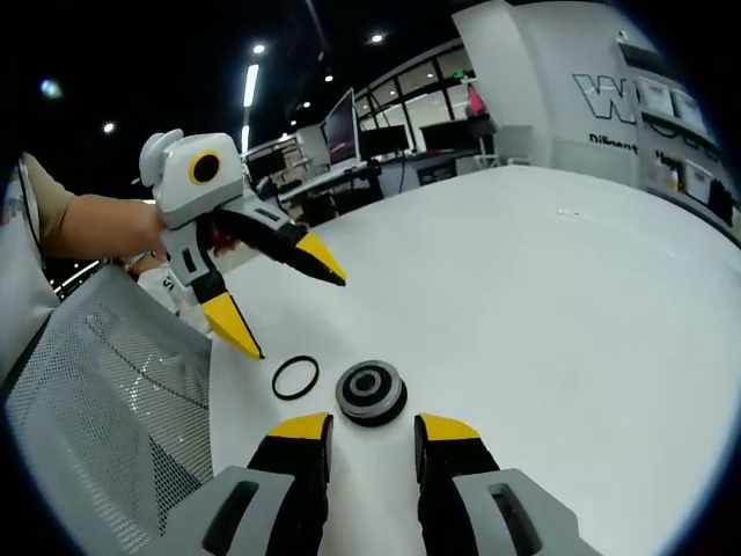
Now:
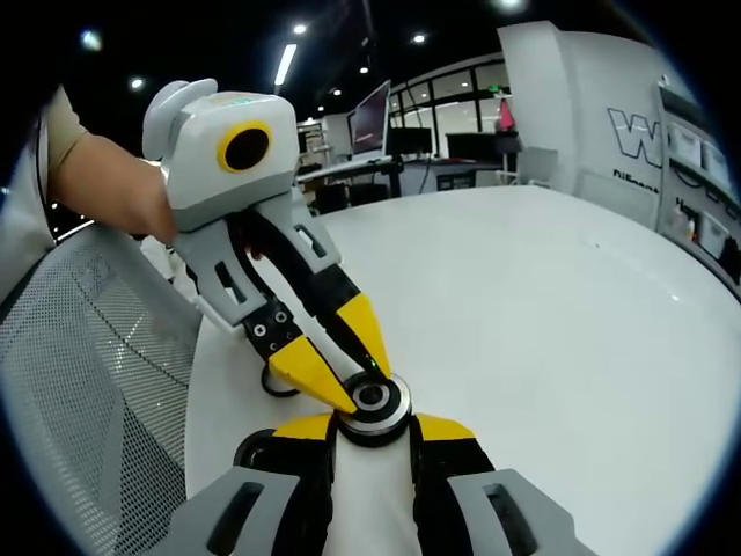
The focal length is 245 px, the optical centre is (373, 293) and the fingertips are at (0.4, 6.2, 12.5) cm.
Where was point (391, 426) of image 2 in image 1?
[386, 407]
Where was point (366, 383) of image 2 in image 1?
[361, 373]
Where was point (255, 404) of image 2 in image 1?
[270, 411]
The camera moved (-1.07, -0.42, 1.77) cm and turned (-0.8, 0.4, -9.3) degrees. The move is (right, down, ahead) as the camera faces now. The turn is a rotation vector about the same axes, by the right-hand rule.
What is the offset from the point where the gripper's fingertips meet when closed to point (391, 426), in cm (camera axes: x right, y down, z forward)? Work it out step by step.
In image 1: (386, 407)
Lens distortion: too large to triangulate
Depth ≈ 11.0 cm
Right of the camera ≈ 0.9 cm
Down from the camera ≈ 6.6 cm
From the fingertips = (right, down, depth) - fingertips = (0.9, 6.6, 11.0) - (0.4, 6.2, 12.5) = (0.5, 0.4, -1.5) cm
Between the fingers? yes
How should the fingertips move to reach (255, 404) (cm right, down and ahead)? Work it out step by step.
In image 1: (270, 411)
Lens distortion: too large to triangulate
Depth ≈ 14.4 cm
Right of the camera ≈ -8.3 cm
Down from the camera ≈ 7.8 cm
From the fingertips = (right, down, depth) - fingertips = (-8.3, 7.8, 14.4) - (0.4, 6.2, 12.5) = (-8.7, 1.6, 1.9) cm
Between the fingers? no
